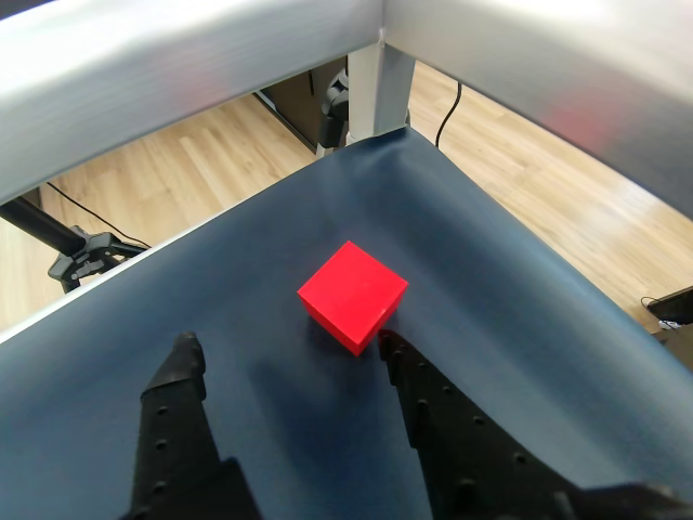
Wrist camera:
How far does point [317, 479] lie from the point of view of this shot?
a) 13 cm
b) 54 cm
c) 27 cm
a)
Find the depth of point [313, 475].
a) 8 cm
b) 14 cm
b)
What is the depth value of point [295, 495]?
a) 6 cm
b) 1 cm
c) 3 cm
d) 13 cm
d)
